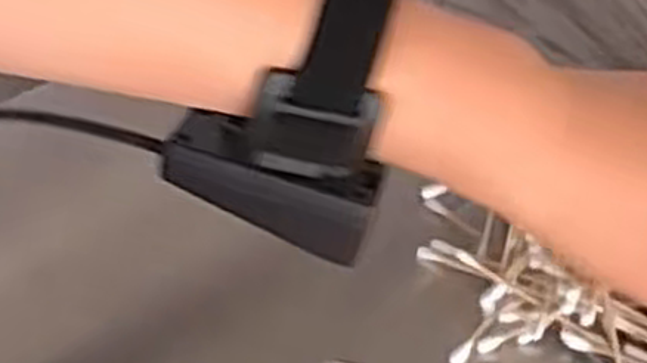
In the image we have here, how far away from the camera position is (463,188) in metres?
0.32

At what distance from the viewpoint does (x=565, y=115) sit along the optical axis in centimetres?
31.6

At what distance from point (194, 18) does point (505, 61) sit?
9.2 cm

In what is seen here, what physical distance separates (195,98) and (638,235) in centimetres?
13.2

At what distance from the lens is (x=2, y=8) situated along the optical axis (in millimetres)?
273

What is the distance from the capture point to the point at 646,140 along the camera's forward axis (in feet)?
1.04

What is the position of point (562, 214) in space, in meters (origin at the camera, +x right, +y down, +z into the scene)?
(0.068, 0.009, 0.315)

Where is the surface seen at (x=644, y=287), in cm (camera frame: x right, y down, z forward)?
(9.5, 3.1, 32.9)

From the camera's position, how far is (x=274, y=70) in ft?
0.96

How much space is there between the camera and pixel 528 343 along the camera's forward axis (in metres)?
0.46

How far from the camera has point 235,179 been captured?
34.4 cm

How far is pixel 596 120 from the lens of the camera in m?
0.32

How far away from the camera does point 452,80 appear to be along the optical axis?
305mm

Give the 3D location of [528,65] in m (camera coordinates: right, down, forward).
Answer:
(0.060, -0.034, 0.318)
